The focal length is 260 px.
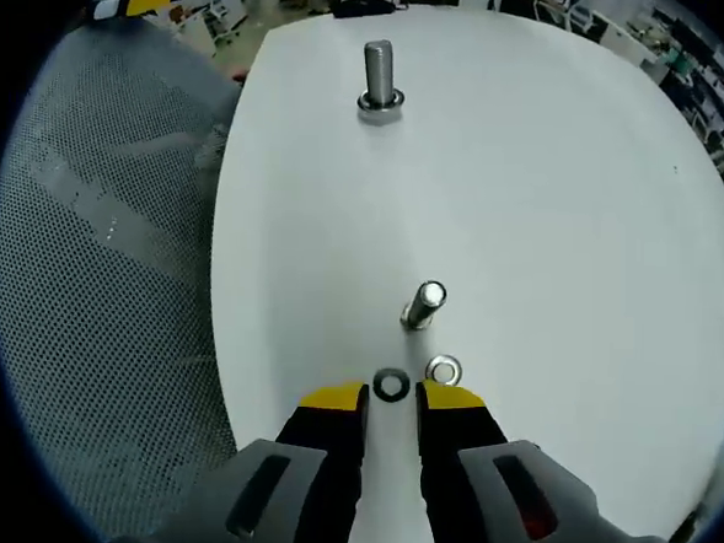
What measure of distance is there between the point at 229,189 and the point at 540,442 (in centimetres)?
28.9

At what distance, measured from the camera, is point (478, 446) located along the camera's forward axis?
5.9cm

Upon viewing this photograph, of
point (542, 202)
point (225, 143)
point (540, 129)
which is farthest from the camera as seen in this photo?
point (225, 143)

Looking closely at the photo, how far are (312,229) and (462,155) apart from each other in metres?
0.122

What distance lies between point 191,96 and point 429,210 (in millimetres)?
280

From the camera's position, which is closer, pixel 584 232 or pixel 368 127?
pixel 584 232

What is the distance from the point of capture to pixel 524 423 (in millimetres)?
113

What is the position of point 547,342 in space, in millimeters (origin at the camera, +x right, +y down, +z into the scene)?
(112, 44, 125)

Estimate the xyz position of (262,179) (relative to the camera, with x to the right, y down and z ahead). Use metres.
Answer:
(-0.079, -0.071, 0.184)

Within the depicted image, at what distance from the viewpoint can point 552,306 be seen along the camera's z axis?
131 mm

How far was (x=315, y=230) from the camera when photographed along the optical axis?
0.164 m

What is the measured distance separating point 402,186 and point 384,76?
0.085 m

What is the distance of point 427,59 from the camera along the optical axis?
0.723ft

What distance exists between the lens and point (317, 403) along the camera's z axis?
87mm

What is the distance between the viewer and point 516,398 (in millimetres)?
118

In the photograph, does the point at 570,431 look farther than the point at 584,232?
No

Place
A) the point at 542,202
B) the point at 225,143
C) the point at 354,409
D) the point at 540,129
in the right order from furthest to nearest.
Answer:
the point at 225,143
the point at 540,129
the point at 542,202
the point at 354,409

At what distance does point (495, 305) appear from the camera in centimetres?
13.7

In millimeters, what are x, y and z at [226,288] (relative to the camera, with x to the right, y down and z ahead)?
(-92, 11, 160)

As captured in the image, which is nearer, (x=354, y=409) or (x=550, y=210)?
(x=354, y=409)

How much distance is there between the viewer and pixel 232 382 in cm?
14.1

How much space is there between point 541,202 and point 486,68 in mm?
199

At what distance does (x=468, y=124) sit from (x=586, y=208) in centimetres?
12.2
